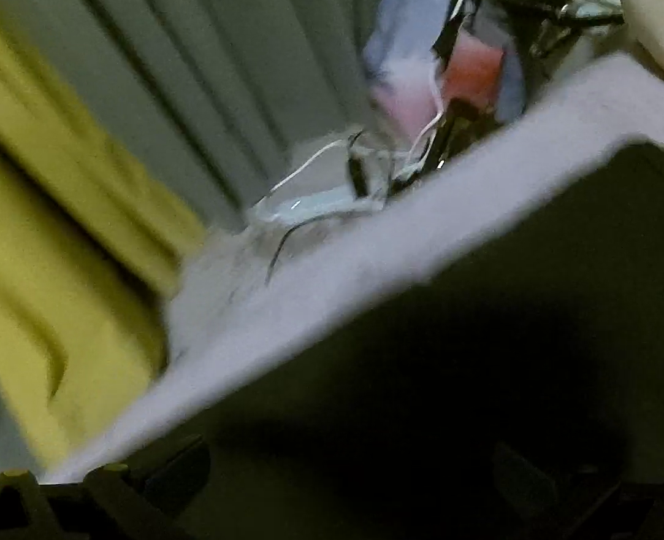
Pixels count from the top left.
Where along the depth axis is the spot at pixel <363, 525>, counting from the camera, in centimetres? 15.1 cm.
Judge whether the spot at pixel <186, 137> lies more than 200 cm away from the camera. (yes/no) No.
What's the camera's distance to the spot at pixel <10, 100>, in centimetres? 51.9 cm.
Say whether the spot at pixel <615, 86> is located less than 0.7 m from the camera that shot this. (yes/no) Yes.
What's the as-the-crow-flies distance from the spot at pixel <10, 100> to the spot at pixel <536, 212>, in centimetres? 68.5 cm.
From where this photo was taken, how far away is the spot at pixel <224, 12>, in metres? 0.687 m.
